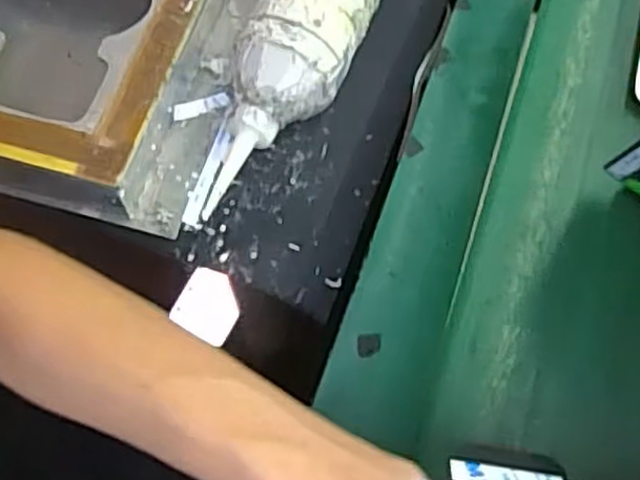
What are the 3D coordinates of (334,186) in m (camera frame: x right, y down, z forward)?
(0.009, -0.036, 0.466)

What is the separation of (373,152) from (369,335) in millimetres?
130

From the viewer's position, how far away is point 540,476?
0.325 m

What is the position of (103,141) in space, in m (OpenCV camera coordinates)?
(-0.124, -0.057, 0.403)

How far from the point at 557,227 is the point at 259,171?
186mm

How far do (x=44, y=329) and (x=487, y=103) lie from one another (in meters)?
0.297

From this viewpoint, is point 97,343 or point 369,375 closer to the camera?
point 97,343

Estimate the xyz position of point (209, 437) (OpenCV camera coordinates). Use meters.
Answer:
(-0.047, 0.080, 0.316)

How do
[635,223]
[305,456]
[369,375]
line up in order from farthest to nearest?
[635,223], [369,375], [305,456]

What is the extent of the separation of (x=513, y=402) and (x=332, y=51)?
8.84 inches

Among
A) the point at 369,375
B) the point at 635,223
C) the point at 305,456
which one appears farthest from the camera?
the point at 635,223

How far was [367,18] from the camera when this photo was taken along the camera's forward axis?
0.469 meters

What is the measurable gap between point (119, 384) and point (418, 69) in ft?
0.987

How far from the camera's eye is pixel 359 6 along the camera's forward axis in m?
0.453

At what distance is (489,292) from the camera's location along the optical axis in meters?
0.424

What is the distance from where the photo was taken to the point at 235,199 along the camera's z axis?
1.502ft

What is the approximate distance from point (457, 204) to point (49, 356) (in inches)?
9.56

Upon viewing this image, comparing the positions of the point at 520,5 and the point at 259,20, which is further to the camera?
the point at 520,5

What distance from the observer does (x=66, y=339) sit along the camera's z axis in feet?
1.095

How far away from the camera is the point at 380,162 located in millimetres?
482

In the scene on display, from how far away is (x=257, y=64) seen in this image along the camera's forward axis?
42.8cm

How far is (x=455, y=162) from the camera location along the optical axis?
44.9 centimetres

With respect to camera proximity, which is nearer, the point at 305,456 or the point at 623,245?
the point at 305,456
